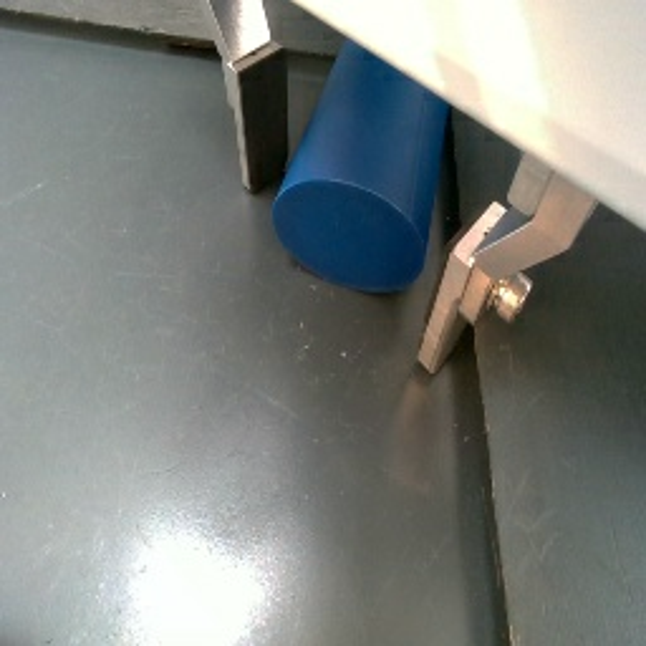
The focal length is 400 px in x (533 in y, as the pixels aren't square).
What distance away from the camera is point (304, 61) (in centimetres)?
20.9

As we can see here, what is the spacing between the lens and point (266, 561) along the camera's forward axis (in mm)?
104

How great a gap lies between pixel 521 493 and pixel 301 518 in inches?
2.26

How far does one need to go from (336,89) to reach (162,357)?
9.6 centimetres

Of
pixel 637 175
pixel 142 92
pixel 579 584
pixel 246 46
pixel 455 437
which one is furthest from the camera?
pixel 142 92

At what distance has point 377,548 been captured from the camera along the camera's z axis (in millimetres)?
106

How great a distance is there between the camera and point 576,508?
90 mm

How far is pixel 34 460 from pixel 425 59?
0.421 ft

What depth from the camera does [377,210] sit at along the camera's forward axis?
121 millimetres

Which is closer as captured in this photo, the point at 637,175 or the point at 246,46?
the point at 637,175

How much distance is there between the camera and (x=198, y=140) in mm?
182

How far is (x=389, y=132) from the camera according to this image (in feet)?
0.432

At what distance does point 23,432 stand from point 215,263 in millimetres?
72

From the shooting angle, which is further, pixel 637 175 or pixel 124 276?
pixel 124 276

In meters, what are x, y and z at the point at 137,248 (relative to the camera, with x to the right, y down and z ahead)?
(-0.068, -0.022, 0.151)

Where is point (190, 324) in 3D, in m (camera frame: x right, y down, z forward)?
(-0.043, 0.000, 0.137)

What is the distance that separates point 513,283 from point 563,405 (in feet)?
0.088

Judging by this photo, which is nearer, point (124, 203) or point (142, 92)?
point (124, 203)

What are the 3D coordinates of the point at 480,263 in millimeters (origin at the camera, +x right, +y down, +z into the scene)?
(44, -12, 105)

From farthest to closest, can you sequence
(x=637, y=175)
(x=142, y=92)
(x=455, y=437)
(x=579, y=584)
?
1. (x=142, y=92)
2. (x=455, y=437)
3. (x=579, y=584)
4. (x=637, y=175)

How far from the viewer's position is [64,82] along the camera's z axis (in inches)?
7.82

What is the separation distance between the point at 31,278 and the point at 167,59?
0.396 feet

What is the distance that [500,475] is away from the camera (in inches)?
4.09
